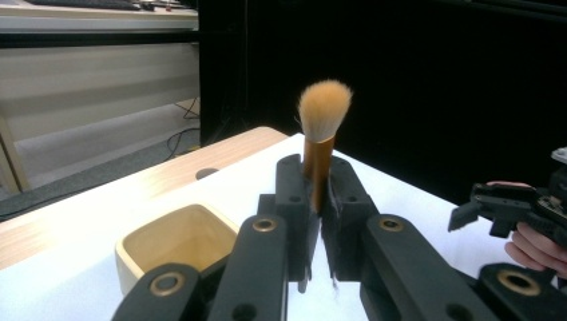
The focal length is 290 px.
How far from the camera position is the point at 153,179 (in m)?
0.47

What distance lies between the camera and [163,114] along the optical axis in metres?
1.93

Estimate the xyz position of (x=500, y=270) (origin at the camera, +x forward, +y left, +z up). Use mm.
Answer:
(55, -41, -21)

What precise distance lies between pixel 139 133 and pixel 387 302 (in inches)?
75.45

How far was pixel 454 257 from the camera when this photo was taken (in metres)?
0.41

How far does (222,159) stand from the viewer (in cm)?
56.3

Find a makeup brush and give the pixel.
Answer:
(321,143)

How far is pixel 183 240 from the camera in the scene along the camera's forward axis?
0.27 meters

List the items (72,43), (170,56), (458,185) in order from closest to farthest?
1. (72,43)
2. (458,185)
3. (170,56)

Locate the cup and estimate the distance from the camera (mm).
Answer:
(175, 242), 262 mm

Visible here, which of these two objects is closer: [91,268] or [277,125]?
[91,268]

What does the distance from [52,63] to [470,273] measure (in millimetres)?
1484

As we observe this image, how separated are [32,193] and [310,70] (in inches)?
52.63

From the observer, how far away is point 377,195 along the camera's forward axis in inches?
20.06

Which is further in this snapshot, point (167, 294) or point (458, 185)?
point (458, 185)

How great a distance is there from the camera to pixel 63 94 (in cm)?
121.1

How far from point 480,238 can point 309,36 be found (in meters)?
1.02

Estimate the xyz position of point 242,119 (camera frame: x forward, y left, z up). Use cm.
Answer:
(158.6, 21.9, 22.1)

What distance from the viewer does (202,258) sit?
283 millimetres
